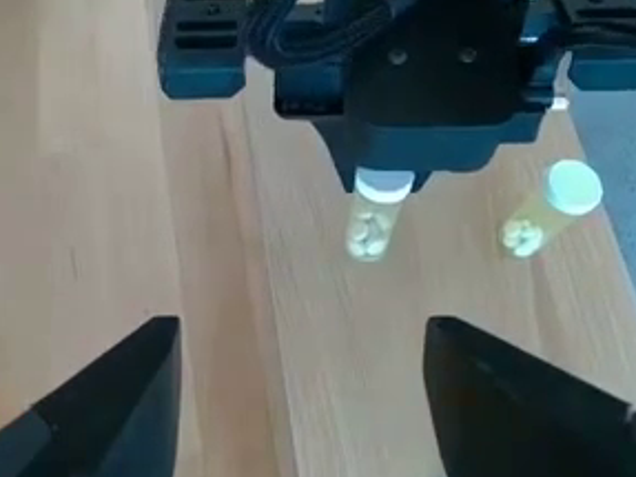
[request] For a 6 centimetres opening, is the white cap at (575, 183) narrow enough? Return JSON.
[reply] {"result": true}
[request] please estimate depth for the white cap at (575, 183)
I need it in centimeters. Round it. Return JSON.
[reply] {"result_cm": 33}
